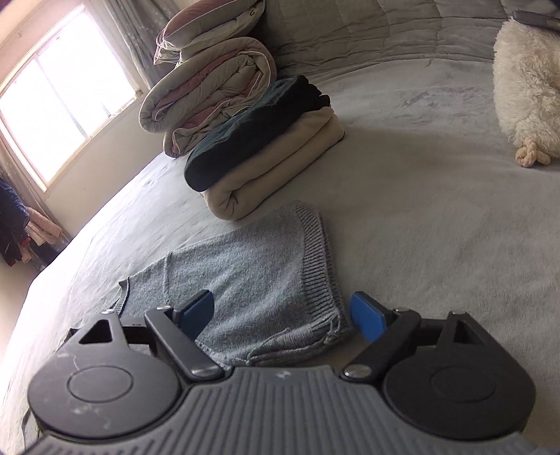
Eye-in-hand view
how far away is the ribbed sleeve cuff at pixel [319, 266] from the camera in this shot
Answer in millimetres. 174
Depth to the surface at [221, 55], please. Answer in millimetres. 710
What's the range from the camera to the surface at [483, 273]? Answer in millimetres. 111
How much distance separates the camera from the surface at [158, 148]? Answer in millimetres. 2081
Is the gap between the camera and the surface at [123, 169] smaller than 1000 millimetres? Nope
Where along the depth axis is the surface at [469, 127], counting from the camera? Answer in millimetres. 192
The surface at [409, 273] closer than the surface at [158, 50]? Yep
